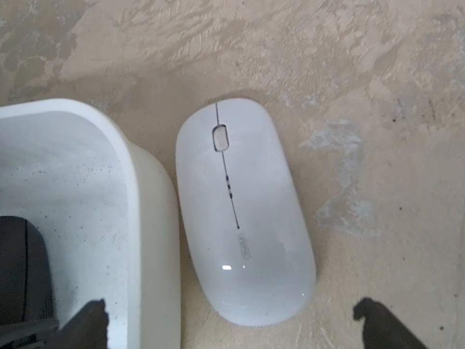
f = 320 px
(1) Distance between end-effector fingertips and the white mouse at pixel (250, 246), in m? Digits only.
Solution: 0.054
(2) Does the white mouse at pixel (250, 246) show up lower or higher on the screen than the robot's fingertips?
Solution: higher
